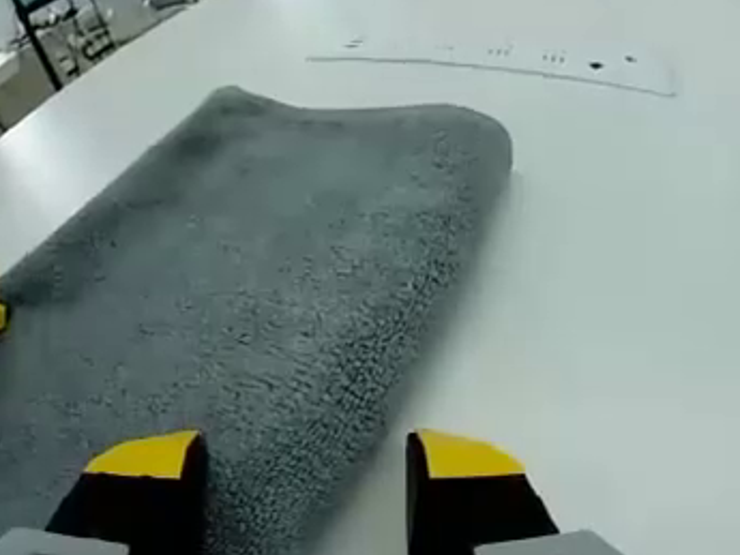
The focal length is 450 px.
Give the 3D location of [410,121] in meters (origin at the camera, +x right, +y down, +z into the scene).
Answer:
(0.020, -0.071, 0.200)

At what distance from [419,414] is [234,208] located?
0.11 metres

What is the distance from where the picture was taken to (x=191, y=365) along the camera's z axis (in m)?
0.14

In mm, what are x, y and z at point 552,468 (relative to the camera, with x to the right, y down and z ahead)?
(58, 59, 124)

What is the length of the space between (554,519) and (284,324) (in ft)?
0.34

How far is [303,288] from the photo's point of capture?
0.491ft

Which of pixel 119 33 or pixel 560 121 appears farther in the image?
pixel 119 33

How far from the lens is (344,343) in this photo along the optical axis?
0.13m

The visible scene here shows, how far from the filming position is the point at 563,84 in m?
0.26

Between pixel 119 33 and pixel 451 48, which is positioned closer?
pixel 451 48

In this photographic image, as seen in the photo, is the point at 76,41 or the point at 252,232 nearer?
the point at 252,232

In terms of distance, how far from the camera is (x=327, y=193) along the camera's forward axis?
18.1 centimetres

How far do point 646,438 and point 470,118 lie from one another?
0.15m

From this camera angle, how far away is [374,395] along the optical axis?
0.13 m

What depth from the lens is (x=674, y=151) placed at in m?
0.20

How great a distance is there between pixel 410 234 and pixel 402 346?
40mm

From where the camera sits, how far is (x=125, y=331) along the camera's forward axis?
151 millimetres

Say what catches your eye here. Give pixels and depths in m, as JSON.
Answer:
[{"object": "towel", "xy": [247, 271], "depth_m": 0.161}]
